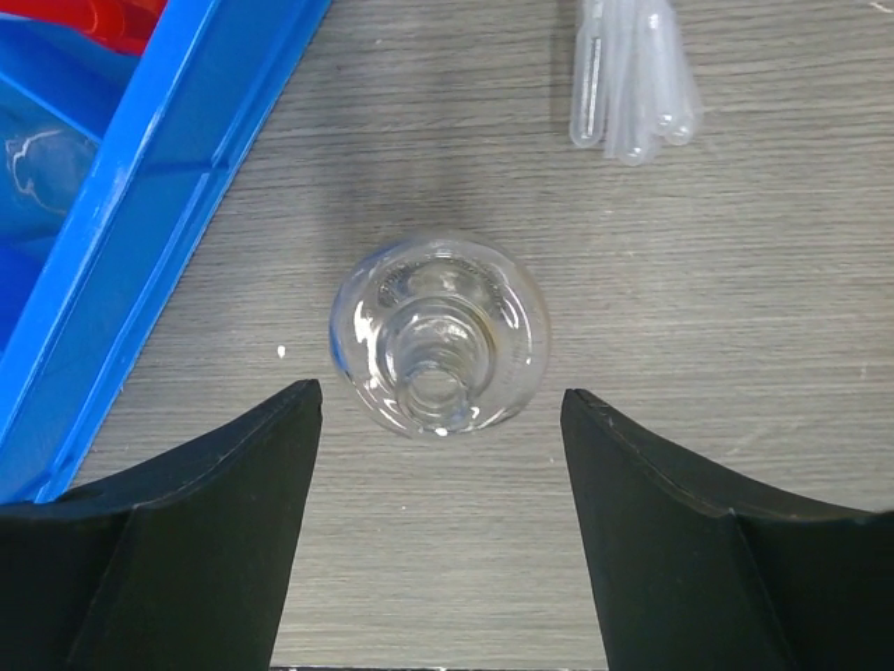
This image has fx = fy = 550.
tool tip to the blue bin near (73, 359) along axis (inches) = 1
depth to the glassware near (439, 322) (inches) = 7
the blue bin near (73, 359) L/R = left
